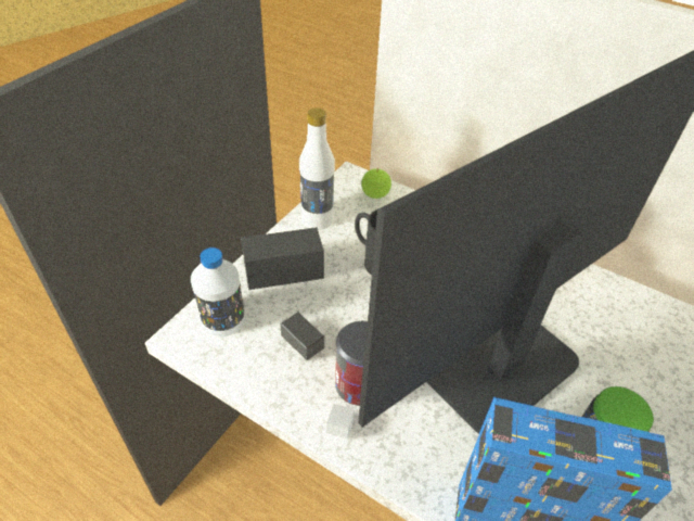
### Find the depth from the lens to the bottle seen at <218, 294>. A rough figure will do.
Around 84 cm

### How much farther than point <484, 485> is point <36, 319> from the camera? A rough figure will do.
Around 146 cm

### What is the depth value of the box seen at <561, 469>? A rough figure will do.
Around 56 cm

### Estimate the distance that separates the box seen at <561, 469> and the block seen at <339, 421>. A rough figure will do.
Around 31 cm

